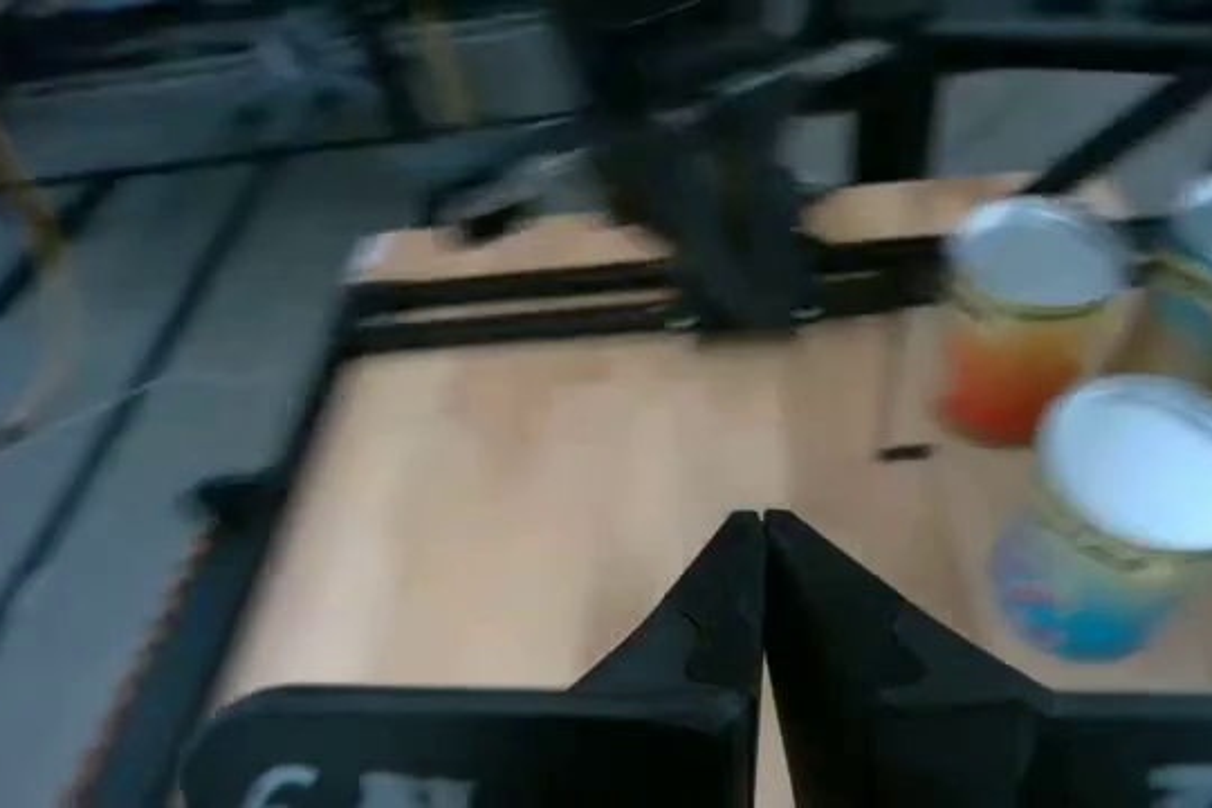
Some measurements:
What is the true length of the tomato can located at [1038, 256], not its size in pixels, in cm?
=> 11.1
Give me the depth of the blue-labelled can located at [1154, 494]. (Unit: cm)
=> 22.9
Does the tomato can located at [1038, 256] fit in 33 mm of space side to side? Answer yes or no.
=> no
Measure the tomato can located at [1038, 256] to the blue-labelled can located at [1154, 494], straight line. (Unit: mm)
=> 113
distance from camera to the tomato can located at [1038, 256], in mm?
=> 297
